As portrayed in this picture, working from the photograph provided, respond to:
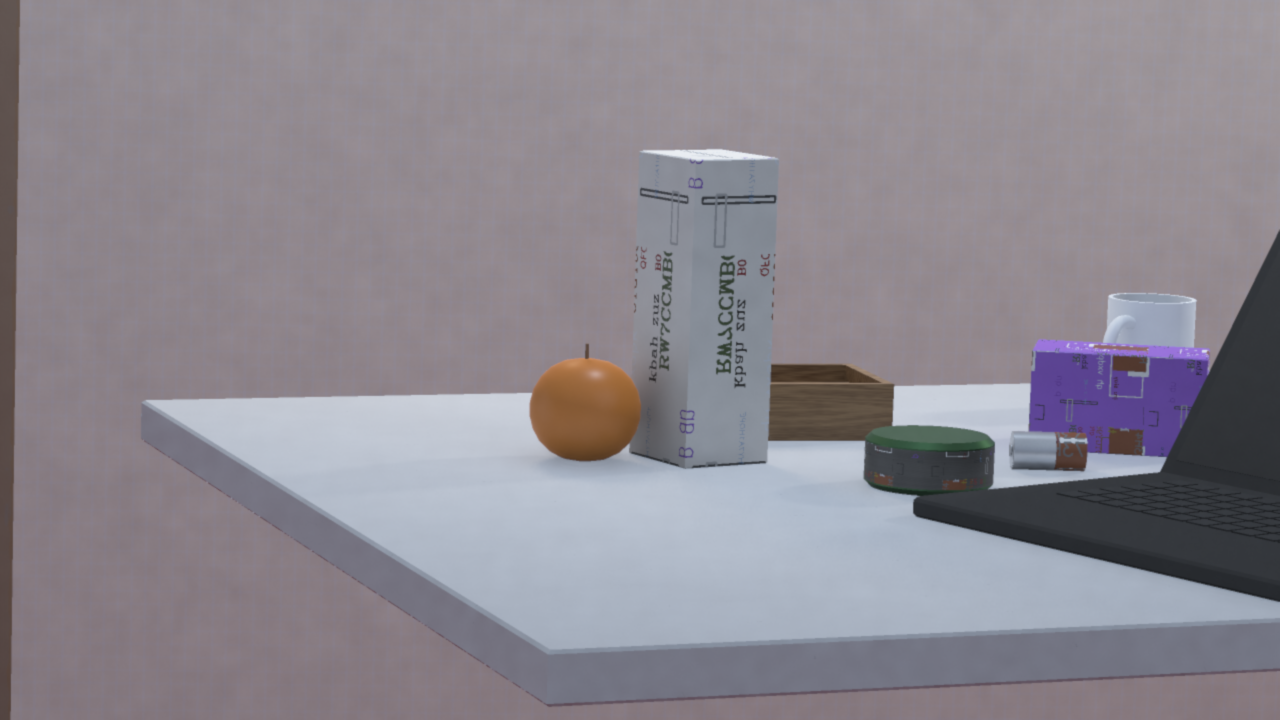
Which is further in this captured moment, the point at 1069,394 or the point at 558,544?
the point at 1069,394

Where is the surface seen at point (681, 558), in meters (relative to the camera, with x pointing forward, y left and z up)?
(2.281, -0.024, -0.116)

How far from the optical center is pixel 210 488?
5134 mm

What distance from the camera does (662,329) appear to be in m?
2.623

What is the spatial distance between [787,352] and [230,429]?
252.3 centimetres

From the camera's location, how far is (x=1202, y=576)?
225.4cm

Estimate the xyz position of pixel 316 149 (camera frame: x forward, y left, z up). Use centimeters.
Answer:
(508.8, 42.0, 27.4)

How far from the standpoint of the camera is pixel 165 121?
5.063 meters

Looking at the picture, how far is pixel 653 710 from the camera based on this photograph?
5.234 metres

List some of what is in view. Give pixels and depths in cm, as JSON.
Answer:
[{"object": "can", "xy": [928, 460], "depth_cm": 252.3}, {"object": "battery", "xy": [1048, 451], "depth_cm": 264.0}]

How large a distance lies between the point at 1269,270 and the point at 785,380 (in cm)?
39.5

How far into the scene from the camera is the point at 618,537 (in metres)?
2.343

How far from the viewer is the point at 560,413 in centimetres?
259.0

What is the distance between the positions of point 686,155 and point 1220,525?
46.1 centimetres

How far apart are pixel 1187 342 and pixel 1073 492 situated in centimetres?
47.9

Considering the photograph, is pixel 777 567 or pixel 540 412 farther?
pixel 540 412

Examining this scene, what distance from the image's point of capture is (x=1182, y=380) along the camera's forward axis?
107.10 inches

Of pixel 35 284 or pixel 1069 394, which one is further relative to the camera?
pixel 35 284
